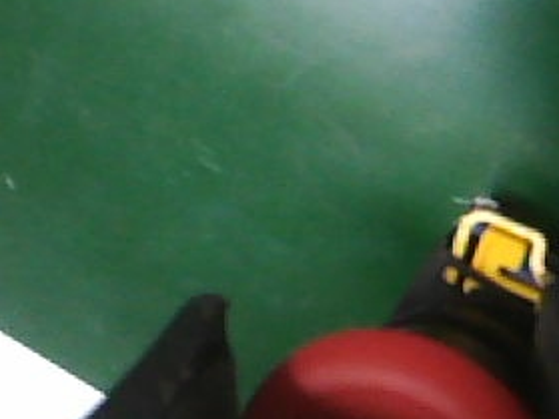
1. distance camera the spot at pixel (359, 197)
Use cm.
18.2 centimeters
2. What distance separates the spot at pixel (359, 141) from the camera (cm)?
18.0 centimeters
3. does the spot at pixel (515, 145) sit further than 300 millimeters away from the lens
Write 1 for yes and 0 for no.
0
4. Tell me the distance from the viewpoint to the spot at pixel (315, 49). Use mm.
179 millimeters
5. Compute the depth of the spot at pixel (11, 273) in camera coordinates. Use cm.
20.9 centimeters
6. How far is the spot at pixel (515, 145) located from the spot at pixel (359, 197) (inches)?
1.2 inches
